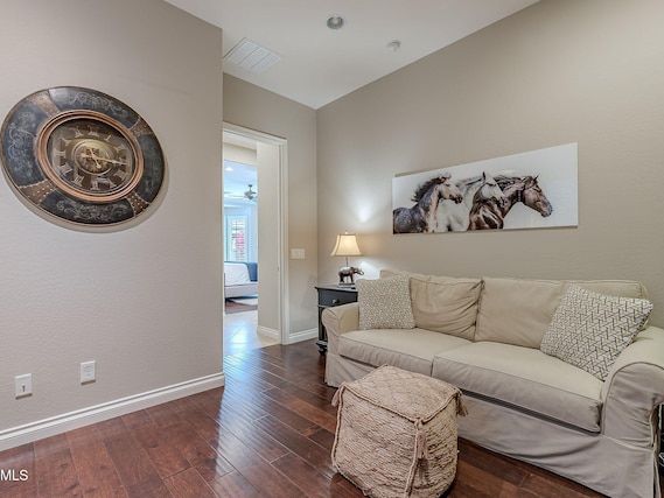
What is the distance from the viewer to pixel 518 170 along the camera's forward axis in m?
2.57

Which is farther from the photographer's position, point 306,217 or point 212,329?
point 306,217

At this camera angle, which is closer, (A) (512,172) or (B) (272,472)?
(B) (272,472)

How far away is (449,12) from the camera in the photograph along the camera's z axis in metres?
2.57

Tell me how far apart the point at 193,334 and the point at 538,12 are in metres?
3.58

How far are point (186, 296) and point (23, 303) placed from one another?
94 centimetres

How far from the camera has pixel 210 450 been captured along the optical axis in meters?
1.79

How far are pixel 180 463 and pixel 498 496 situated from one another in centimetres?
155

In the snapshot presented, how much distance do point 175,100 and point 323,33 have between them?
1370 millimetres

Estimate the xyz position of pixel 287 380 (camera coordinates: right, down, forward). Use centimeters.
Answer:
(-39, 113, 279)

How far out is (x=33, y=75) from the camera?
1854 mm

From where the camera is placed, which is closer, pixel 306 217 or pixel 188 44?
pixel 188 44

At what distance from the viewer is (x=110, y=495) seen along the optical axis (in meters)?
1.44

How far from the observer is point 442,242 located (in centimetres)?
304

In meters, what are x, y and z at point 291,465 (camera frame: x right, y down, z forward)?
(-0.21, 1.12, 1.67)

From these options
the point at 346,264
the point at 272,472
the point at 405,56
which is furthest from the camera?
the point at 346,264

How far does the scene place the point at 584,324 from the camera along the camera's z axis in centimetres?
185

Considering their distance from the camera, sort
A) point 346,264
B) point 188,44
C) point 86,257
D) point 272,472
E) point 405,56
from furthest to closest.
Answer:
point 346,264, point 405,56, point 188,44, point 86,257, point 272,472

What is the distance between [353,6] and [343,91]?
133 centimetres

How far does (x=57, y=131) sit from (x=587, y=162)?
11.2ft

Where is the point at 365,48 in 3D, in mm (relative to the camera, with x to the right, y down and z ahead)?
(305, -1842, 3010)

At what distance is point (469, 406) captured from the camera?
6.38ft

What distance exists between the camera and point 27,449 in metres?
1.77
